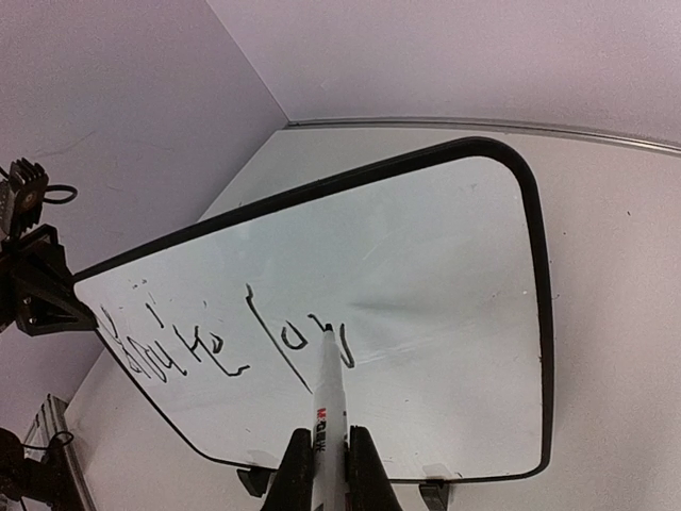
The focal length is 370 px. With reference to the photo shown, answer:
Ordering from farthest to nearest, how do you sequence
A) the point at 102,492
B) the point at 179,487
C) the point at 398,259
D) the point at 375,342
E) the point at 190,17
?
the point at 190,17
the point at 102,492
the point at 179,487
the point at 375,342
the point at 398,259

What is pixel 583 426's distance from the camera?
7.88 inches

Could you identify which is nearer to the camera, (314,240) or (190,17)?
(314,240)

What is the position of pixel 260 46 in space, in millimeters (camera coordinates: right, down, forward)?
(-136, -394, 604)

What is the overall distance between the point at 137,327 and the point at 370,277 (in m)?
0.168

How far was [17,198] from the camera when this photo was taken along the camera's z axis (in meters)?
0.187

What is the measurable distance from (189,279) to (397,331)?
105 mm

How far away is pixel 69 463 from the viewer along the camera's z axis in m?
0.405

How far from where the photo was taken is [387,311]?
14.9cm

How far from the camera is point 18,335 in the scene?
1.513 feet

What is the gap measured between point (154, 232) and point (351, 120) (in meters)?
0.414

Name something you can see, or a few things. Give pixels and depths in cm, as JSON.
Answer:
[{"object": "board", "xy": [446, 266], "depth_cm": 13.0}, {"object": "white marker", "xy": [331, 395], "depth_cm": 10.9}]

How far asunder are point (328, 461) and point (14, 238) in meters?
0.298

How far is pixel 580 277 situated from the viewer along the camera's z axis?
26.7cm

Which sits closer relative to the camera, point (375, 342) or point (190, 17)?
point (375, 342)

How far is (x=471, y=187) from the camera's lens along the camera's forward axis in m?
0.111

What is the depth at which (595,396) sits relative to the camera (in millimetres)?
208

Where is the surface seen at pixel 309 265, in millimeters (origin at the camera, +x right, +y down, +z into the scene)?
(-9, 4, 149)
